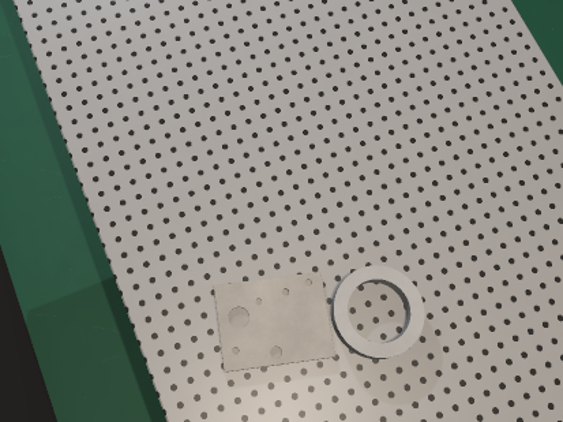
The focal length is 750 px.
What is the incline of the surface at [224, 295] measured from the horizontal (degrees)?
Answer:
about 0 deg
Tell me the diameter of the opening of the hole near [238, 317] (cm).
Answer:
about 2.6 cm
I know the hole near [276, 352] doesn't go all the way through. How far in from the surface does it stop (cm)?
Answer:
about 0.4 cm
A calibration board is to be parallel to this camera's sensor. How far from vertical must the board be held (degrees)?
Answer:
about 74 deg
